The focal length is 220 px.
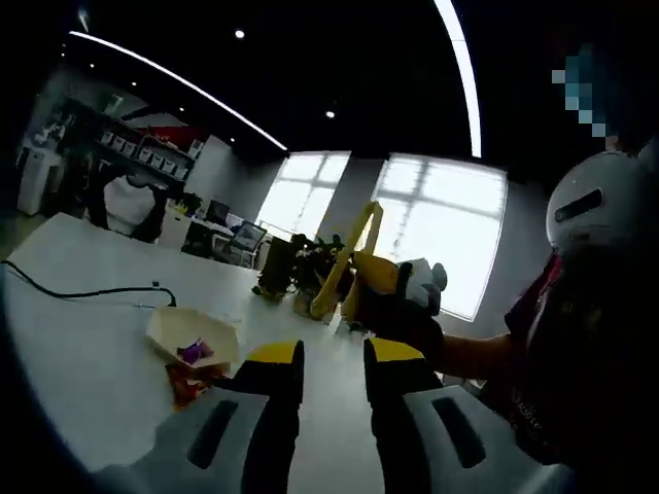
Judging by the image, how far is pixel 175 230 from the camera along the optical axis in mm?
2139

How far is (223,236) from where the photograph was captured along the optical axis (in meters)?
2.730

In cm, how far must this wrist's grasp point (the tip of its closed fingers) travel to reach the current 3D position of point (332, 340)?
65.5

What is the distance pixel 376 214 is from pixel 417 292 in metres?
0.093

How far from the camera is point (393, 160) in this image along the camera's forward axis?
9.285 feet

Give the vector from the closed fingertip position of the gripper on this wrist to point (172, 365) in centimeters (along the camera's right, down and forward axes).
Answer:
(-26.6, 14.9, 11.3)

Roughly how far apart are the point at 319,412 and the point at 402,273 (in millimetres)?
325

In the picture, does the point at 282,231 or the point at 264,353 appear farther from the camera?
the point at 282,231

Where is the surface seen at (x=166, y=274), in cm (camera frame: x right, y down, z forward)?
(-58.1, 10.2, 57.1)

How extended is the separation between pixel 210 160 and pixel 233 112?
1776 millimetres

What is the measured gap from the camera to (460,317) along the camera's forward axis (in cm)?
190.5

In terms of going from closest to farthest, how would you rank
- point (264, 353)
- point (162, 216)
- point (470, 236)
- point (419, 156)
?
point (264, 353), point (162, 216), point (470, 236), point (419, 156)

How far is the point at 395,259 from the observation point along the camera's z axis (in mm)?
2482

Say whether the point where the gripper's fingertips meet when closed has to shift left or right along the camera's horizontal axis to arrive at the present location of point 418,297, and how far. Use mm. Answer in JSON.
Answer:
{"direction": "right", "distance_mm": 83}

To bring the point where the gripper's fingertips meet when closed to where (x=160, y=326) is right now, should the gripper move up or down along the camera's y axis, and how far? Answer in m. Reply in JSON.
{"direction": "down", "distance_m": 0.116}

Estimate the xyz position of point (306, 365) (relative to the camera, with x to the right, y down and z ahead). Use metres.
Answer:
(-0.073, 0.301, 0.475)

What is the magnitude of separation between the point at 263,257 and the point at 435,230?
231.9cm

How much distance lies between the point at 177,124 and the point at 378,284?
538.2cm

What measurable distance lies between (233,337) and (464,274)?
229.6cm

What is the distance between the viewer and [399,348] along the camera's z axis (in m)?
0.094

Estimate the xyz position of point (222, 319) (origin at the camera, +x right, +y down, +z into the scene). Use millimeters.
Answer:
(-311, 207, 514)

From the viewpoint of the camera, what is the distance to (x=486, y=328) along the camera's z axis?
1715 mm

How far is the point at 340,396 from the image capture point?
38.7 cm

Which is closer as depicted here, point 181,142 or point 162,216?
point 162,216

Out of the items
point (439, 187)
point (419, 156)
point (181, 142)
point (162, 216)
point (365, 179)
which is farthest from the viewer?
point (181, 142)

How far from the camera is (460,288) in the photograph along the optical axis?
2.019m

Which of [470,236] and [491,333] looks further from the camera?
[470,236]
